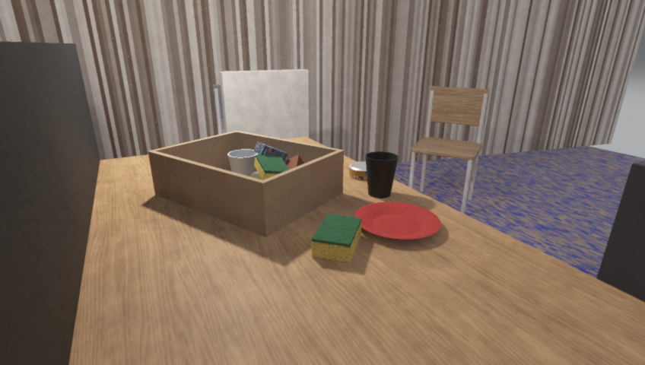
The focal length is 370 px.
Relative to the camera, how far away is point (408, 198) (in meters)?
0.961

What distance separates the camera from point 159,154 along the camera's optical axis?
35.87 inches

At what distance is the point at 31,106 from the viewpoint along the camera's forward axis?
49.9cm

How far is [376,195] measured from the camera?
3.153ft

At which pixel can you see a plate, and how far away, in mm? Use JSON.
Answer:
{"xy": [398, 220], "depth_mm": 834}

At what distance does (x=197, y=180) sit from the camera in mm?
849

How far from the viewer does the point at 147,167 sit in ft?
3.925

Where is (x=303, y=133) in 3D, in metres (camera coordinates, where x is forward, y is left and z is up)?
(2.362, 0.124, 0.314)

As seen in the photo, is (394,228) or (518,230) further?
(518,230)

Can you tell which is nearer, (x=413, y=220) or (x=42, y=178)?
(x=42, y=178)

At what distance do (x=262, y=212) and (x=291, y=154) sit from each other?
33.0 centimetres

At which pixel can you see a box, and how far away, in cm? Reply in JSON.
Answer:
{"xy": [269, 151], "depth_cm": 92.8}

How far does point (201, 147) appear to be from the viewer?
1055mm

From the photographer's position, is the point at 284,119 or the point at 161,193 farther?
the point at 284,119

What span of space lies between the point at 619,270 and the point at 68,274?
6.881ft

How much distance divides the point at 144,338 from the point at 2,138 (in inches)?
11.73

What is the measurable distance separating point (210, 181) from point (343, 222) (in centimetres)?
31.4

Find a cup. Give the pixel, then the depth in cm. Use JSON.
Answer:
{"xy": [243, 163], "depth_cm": 100.8}

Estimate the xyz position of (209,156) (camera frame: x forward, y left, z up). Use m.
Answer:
(1.086, 0.333, 0.077)

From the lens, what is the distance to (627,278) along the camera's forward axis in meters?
1.668

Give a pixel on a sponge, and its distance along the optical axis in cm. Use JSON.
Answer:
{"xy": [337, 238], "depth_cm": 68.1}
